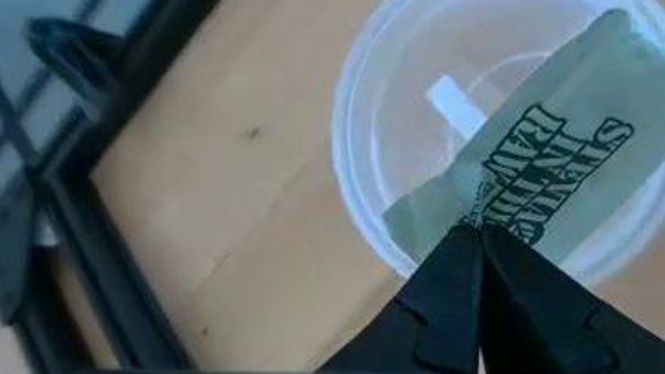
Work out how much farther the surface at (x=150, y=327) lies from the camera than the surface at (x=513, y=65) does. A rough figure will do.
11 centimeters
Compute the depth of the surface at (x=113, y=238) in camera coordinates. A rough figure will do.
32 centimeters
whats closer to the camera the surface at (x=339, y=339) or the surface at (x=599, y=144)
The surface at (x=599, y=144)
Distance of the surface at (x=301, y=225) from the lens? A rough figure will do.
27 centimeters
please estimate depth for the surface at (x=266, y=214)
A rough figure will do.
28 centimeters
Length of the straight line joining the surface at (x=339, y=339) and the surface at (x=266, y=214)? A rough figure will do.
7 centimeters
